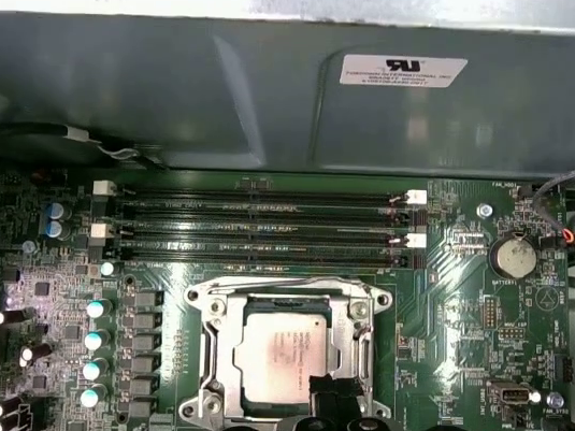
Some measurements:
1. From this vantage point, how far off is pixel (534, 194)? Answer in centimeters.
Roughly 19.8 centimeters from the viewpoint.
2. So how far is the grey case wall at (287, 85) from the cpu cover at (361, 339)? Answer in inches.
Somewhere around 5.1 inches.
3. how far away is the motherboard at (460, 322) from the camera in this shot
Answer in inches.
Roughly 8.2 inches.
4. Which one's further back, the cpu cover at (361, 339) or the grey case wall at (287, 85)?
The farther one is the cpu cover.
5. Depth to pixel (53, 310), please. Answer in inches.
The camera is 8.3 inches from pixel (53, 310).
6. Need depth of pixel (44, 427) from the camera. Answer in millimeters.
Looks like 205 millimeters.
